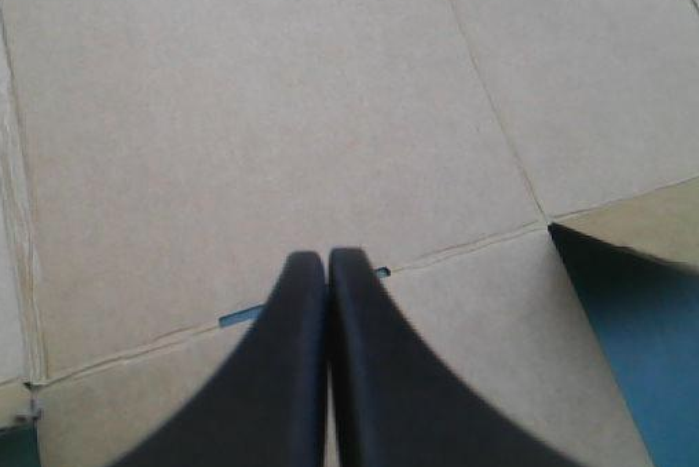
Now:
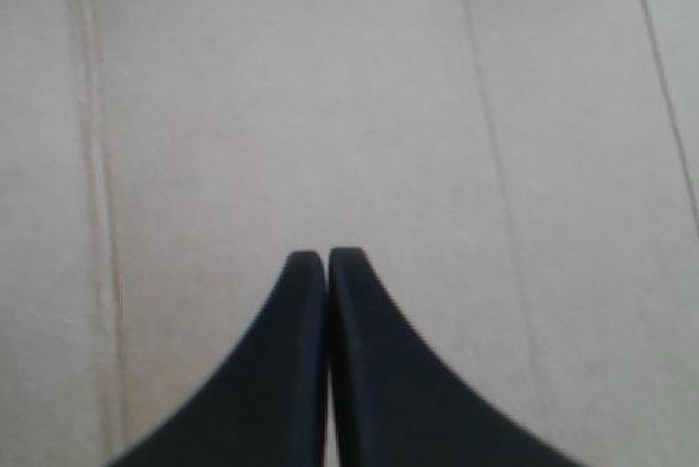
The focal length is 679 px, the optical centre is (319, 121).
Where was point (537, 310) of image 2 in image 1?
[483, 23]
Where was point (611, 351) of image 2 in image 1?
[578, 51]
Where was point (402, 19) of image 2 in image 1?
out of view
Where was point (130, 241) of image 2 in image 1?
[28, 8]
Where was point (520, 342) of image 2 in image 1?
[470, 53]
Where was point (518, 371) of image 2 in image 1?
[473, 80]
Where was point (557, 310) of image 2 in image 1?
[507, 20]
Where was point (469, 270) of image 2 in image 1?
out of view
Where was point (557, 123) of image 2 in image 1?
out of view
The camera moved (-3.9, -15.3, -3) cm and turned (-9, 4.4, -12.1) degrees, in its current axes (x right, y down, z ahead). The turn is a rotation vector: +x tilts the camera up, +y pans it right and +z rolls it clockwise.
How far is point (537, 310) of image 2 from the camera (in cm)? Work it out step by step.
Same point in image 1: (483, 23)
Lens distortion: small
With the camera's turn undone = (483, 23) rotated by (9, -4.4, 12.1) degrees = (462, -54)
Disparity in y = -54 - 310 = -364 px
Pixels from centre = -54 - 121 = -175 px
Depth = (focal length × move down - pixels from centre × move ahead) / disparity = (679 × (-15.3) - (-175) × (-3)) / (-364) = (-10388.7 - 525) / (-364) = -10913.7 / (-364) = 30.0 cm
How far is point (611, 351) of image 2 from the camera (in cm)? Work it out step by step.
Same point in image 1: (578, 51)
Lens distortion: small
With the camera's turn undone = (578, 51) rotated by (9, -4.4, 12.1) degrees = (545, -4)
Disparity in y = -4 - 351 = -355 px
Pixels from centre = -4 - 121 = -125 px
Depth = (focal length × move down - pixels from centre × move ahead) / disparity = (679 × (-15.3) - (-125) × (-3)) / (-355) = (-10388.7 - 375) / (-355) = -10763.7 / (-355) = 30.3 cm
